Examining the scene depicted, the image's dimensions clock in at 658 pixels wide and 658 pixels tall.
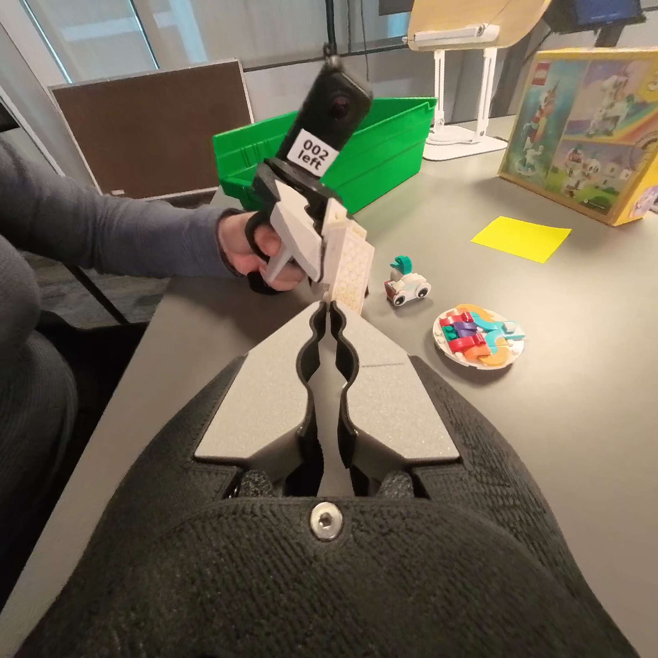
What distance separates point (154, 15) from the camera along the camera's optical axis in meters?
2.03

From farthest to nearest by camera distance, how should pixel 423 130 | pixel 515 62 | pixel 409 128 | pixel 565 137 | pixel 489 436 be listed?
pixel 515 62
pixel 423 130
pixel 409 128
pixel 565 137
pixel 489 436

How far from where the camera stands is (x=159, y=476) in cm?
6.1

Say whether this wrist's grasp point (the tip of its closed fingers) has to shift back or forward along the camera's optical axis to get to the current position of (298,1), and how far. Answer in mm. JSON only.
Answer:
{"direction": "forward", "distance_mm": 1872}

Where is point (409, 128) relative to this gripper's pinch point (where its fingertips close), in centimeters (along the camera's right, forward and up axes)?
(11.8, 25.3, 28.2)

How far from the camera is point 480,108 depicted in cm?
51.2

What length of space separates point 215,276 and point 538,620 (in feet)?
1.14

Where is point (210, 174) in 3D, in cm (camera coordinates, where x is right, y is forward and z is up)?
(-109.3, 255.7, 142.7)

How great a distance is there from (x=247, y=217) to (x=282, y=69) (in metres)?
2.84

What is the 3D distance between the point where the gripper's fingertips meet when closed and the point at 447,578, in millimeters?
123

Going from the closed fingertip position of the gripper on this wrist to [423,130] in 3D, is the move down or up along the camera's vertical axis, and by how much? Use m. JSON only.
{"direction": "up", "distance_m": 0.302}

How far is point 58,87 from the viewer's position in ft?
6.96

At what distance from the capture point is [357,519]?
0.165 ft

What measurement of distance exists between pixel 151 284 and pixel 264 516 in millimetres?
1883

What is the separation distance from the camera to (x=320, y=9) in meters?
2.05

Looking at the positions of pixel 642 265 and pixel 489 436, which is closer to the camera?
pixel 489 436

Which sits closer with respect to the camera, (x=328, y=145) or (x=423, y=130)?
(x=328, y=145)

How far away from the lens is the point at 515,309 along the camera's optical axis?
243mm

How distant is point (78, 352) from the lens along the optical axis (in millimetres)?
377

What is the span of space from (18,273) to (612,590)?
42.8cm

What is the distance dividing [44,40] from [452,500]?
3619 millimetres

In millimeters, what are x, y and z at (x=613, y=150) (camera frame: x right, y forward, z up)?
(304, 295, 190)

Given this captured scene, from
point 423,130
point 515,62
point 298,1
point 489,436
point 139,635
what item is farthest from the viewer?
point 298,1

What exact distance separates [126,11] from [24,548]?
10.815ft

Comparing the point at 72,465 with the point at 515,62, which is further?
the point at 515,62

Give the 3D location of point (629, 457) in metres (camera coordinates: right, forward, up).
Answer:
(0.170, 0.156, -0.073)

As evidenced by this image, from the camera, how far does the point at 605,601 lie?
11.9cm
